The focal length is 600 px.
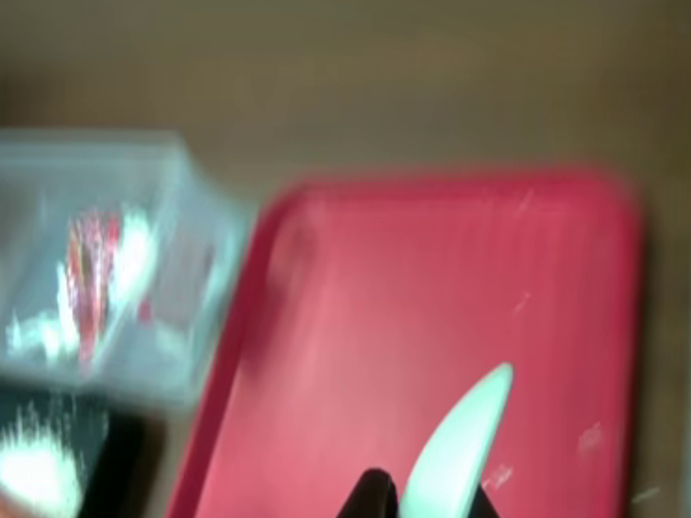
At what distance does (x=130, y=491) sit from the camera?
18.88 inches

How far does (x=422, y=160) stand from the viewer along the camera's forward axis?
483 millimetres

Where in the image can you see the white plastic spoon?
(452, 444)

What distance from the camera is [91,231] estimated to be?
0.575 metres

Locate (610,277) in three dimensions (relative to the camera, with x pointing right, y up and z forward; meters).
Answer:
(0.172, -0.012, 0.373)

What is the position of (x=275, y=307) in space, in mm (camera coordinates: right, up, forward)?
(-53, -38, 486)

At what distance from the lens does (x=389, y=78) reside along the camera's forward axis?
0.538 m

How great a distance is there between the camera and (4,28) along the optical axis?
2.345 feet

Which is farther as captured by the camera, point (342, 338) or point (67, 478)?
point (67, 478)

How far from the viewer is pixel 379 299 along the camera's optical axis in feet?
1.460

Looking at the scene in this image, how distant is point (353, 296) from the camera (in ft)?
1.500

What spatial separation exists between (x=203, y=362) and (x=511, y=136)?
0.299 meters

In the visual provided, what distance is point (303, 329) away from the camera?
1.525 feet

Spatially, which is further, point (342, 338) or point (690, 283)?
point (342, 338)

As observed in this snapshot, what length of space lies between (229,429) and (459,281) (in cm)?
20.4

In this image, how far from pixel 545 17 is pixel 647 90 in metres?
0.104

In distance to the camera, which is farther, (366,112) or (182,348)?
(366,112)

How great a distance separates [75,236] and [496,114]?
393 mm
